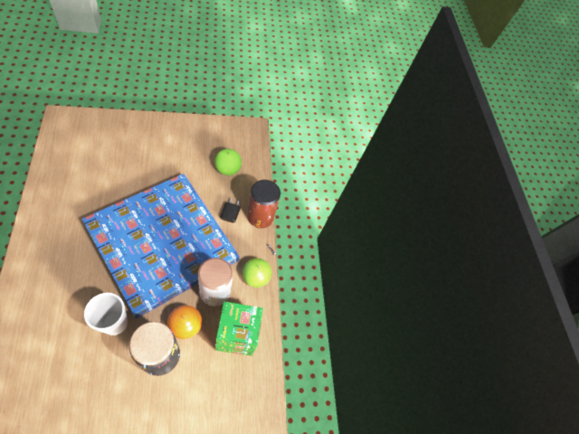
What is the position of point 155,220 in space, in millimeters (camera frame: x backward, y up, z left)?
(-907, -7, 303)

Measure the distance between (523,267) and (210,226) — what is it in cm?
62.4

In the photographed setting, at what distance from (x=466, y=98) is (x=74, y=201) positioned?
0.87m

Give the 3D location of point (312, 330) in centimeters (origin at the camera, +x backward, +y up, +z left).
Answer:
(-172.4, -48.6, -9.9)

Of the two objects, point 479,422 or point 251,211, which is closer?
point 479,422

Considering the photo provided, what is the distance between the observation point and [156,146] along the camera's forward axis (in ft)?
3.38

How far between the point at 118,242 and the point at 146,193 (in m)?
0.13

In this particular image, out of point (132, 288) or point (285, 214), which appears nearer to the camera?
point (132, 288)

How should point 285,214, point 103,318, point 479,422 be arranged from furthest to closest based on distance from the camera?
point 285,214 → point 103,318 → point 479,422

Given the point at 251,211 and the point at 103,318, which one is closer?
the point at 103,318

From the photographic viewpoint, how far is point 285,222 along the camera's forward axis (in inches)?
76.60

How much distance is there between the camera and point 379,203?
1.20 metres

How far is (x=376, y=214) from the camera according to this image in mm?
1218

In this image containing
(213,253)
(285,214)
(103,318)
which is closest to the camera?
(103,318)

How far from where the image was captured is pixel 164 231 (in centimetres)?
89.8

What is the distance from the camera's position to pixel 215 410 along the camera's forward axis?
0.77m

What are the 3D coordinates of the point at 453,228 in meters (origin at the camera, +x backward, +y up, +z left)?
(-0.824, -0.023, -0.336)

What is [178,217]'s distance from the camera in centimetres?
92.0

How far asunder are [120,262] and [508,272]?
0.74 meters

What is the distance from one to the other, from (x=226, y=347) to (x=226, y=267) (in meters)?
0.16

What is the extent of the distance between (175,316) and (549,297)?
63.8cm

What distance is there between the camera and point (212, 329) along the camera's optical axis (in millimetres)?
843

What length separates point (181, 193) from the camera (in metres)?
0.95
